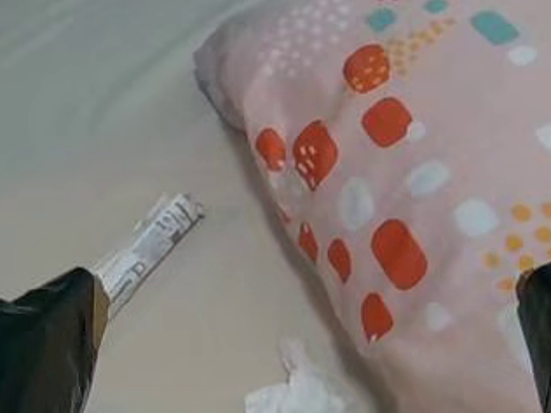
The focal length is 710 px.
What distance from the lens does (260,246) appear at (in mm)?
488

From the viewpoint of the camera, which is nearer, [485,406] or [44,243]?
[485,406]

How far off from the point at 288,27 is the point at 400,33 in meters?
0.085

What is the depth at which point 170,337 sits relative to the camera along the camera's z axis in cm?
45.0

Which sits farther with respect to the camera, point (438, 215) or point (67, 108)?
point (67, 108)

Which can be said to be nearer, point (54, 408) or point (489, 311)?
point (54, 408)

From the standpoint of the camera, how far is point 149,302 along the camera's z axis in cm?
46.9

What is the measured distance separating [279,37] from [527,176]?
0.200 metres

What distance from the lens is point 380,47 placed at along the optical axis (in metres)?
0.409

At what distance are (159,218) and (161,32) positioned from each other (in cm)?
27.0

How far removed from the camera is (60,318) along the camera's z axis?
0.089m

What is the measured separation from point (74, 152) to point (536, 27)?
1.208 ft

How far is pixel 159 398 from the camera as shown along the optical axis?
16.69 inches

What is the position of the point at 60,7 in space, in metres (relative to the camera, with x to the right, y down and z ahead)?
(-0.233, -0.215, 0.761)

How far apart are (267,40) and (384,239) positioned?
180 millimetres

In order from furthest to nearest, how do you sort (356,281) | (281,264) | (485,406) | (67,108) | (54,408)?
1. (67,108)
2. (281,264)
3. (356,281)
4. (485,406)
5. (54,408)

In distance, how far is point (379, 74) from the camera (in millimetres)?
401

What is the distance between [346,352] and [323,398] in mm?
32

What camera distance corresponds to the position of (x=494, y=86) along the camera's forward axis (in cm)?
36.3

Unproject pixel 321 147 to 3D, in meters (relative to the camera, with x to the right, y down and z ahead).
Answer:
(0.027, -0.034, 0.409)

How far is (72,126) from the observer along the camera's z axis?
23.91 inches

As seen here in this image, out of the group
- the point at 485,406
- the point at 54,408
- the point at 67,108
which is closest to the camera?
the point at 54,408

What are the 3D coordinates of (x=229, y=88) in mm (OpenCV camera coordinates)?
(-32, -83, 501)
